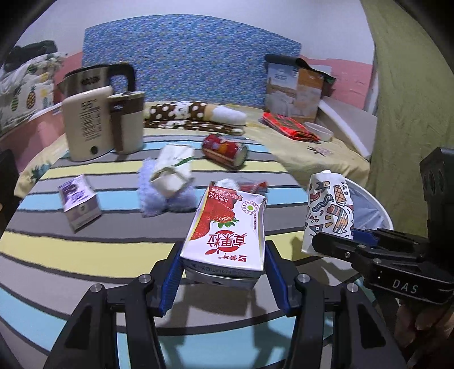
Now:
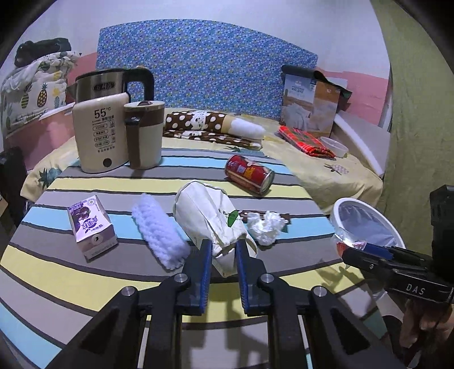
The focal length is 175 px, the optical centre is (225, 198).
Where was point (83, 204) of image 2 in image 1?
[71, 182]
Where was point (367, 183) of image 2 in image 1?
[353, 164]
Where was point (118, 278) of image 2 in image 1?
[101, 242]
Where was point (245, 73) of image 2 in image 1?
[228, 64]
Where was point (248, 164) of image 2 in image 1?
[222, 140]
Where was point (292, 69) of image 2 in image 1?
[275, 58]
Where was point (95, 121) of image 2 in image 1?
[82, 113]
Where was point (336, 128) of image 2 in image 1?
[321, 114]
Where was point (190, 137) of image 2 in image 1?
[174, 126]
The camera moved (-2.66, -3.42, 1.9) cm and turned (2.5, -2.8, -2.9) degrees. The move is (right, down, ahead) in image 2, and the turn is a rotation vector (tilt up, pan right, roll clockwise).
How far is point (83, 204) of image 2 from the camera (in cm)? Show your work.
In image 1: (71, 182)
Lens distortion: too large to triangulate
Estimated depth ~ 17.2 cm
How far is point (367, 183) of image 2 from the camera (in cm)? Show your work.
In image 1: (353, 164)
Lens distortion: too large to triangulate
Estimated depth ~ 72.0 cm
